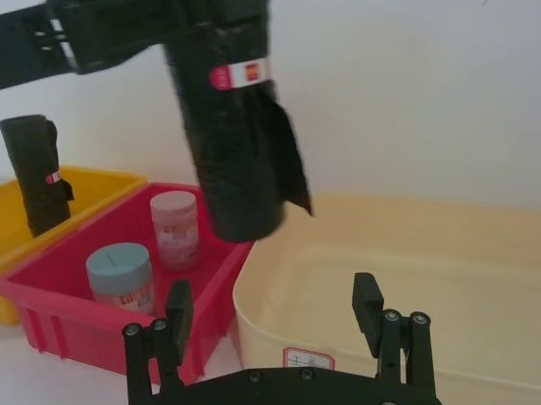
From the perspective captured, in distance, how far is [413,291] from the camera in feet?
1.341

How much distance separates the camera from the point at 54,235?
0.373 m

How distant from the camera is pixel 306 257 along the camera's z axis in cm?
46.7

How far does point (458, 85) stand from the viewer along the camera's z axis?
1.399 feet

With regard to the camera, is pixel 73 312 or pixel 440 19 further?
pixel 440 19

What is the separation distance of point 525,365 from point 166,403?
1.098 ft

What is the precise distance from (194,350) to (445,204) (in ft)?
1.028

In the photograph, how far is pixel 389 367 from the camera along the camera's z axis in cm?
12.8

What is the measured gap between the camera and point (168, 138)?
1.798ft

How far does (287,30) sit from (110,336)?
0.370m

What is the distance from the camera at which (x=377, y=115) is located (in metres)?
0.460

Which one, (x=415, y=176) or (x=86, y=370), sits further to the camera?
(x=415, y=176)

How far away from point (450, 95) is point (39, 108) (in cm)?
58.0

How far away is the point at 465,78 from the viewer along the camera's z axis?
42.1cm

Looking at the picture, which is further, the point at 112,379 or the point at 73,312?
the point at 112,379

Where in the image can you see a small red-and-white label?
(242,73)

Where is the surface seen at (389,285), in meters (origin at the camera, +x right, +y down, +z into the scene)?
(0.129, 0.090, 0.420)

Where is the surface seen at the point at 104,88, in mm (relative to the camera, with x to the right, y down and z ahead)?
(-237, -163, 542)
